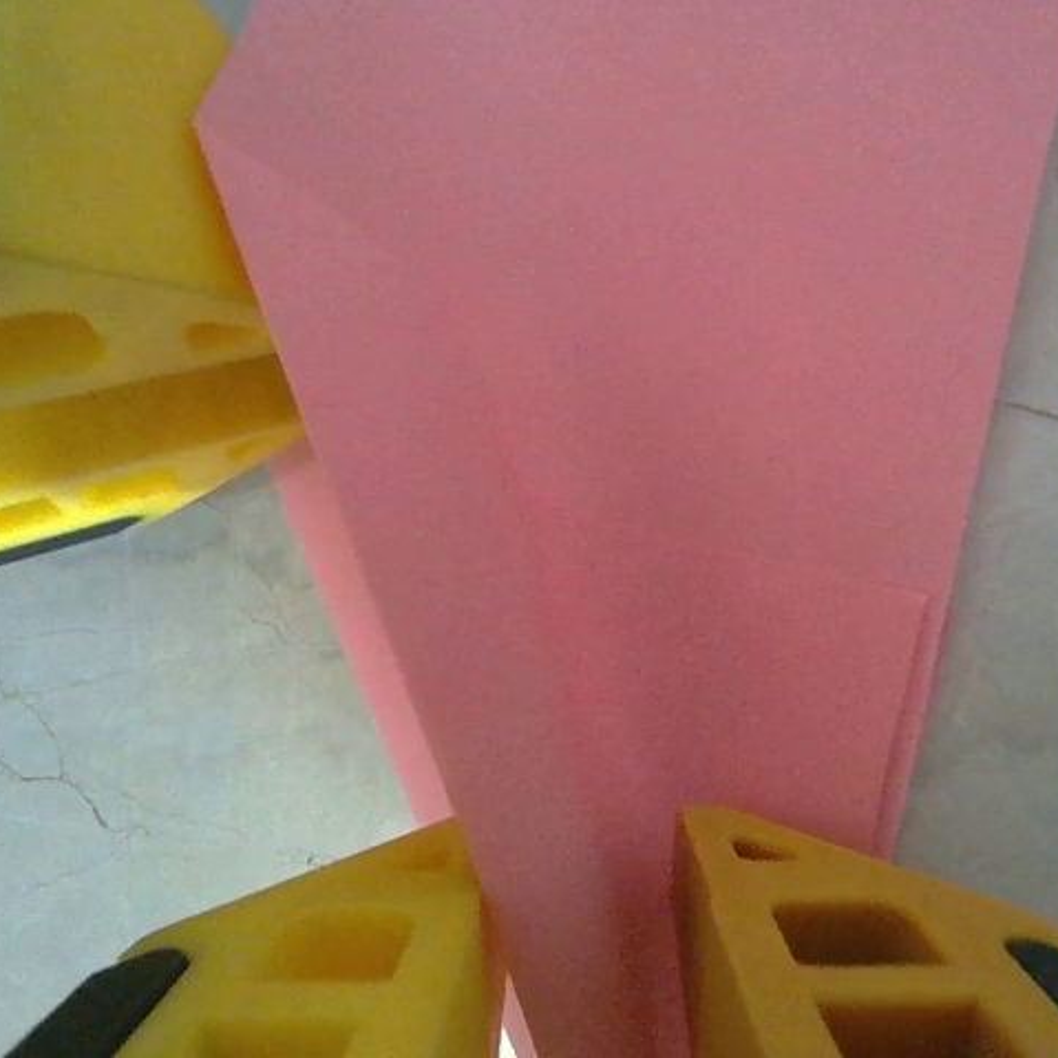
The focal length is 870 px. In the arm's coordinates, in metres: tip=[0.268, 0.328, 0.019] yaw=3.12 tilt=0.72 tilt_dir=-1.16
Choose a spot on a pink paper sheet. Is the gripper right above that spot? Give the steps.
Pink paper sheet: pixel (635, 283)
Spot straight below the gripper: (591, 858)
Offset right in the picture: about 0.006 m
Offset up in the picture: about 0.065 m
Picture right, in the arm's axes = (cos(yaw), sin(yaw)) = (cos(3.12), sin(3.12)) = (-1.000, 0.022)
Picture up, in the arm's axes = (-sin(yaw), cos(yaw)) = (-0.022, -1.000)
Move = offset right * picture right + offset up * picture up = 0.006 * (-1.000, 0.022) + 0.065 * (-0.022, -1.000) = (-0.007, -0.065) m
Goal = tip + move = (0.268, 0.328) + (-0.007, -0.065) = (0.261, 0.263) m
Length of the move = sqrt((-0.007)^2 + (-0.065)^2) = 0.065 m
Lined up (within 0.02 m)? 0.065 >= 0.02, so no
